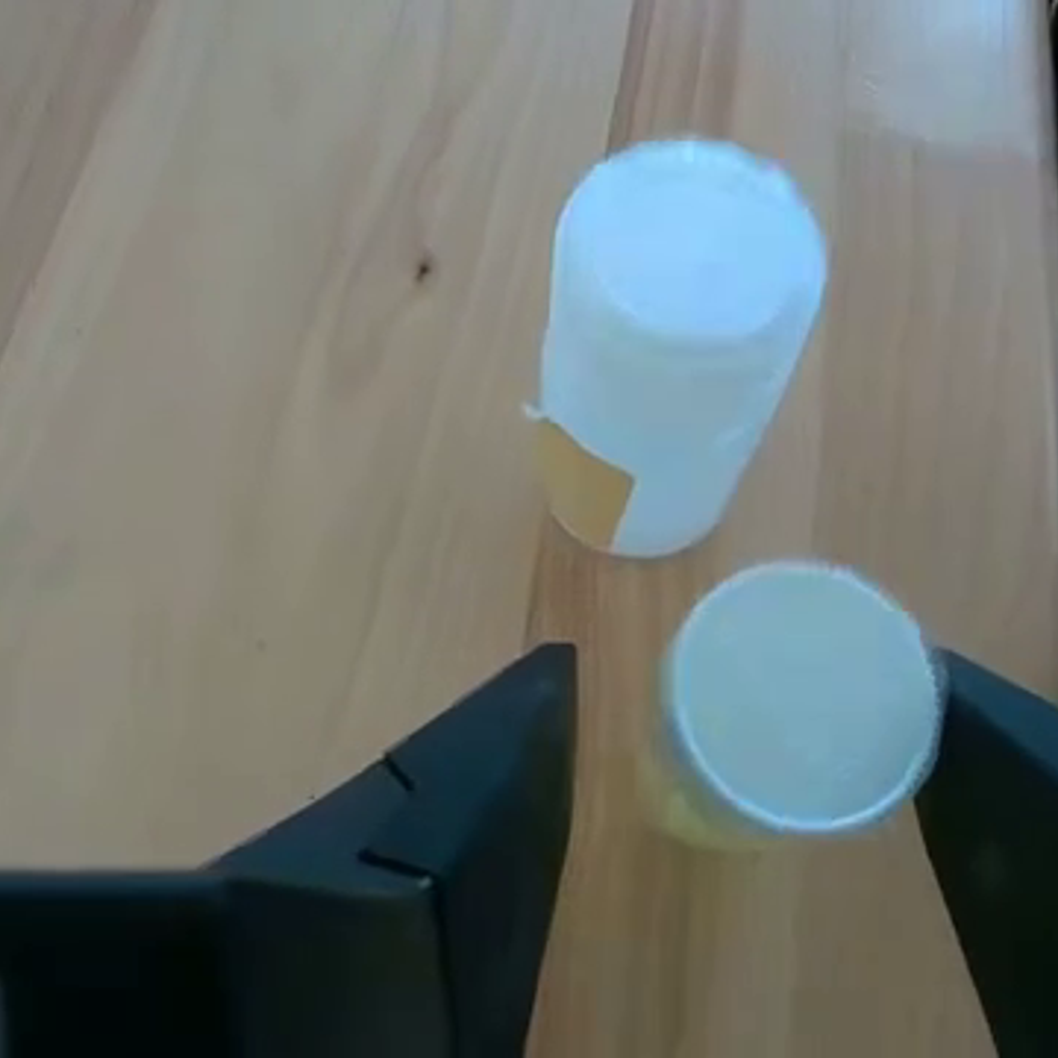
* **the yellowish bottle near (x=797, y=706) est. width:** 0.026m
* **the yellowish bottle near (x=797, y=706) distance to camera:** 0.088m
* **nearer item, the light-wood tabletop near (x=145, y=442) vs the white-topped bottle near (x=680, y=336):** The white-topped bottle
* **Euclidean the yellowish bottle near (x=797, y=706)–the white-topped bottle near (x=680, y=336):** 0.044m
